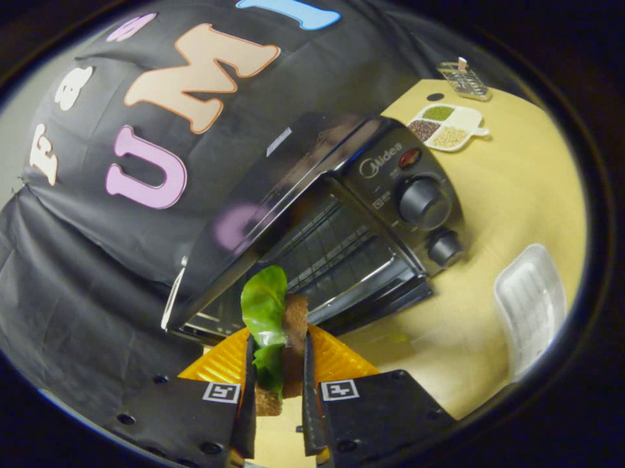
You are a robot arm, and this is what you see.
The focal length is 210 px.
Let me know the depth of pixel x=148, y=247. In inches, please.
25.2 in
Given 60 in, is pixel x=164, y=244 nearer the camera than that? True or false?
true
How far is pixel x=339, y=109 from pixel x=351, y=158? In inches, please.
19.9 in
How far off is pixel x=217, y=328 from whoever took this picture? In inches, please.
8.5 in
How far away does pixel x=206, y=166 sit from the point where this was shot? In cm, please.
53.3 cm
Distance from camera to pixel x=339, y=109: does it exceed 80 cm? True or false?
false
